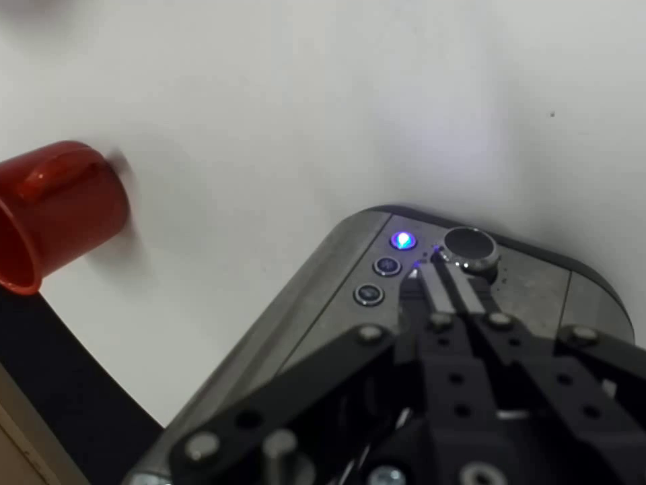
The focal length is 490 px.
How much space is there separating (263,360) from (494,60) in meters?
0.15

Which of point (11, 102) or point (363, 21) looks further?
point (11, 102)

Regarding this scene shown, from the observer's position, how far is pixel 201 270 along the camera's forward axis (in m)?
0.38

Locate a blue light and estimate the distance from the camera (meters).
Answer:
(403, 240), 0.223 meters

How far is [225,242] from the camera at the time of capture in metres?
0.35

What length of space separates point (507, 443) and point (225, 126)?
0.847ft

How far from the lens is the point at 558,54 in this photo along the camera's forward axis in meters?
0.19

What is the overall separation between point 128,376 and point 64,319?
0.10m

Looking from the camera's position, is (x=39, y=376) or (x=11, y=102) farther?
(x=39, y=376)

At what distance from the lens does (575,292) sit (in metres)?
0.20

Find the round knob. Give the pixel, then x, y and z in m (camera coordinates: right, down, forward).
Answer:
(469, 244), at (0.060, 0.001, 0.200)

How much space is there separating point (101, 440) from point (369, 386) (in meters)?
0.93

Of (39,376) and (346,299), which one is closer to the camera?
(346,299)

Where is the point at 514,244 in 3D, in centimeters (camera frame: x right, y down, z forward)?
(8.8, 0.1, 22.3)

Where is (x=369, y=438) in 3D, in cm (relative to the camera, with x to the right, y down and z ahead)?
(1.1, 4.7, 11.9)

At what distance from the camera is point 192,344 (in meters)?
0.44

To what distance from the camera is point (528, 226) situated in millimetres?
227

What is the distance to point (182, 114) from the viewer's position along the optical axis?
12.25 inches

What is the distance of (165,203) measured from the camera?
0.36 meters
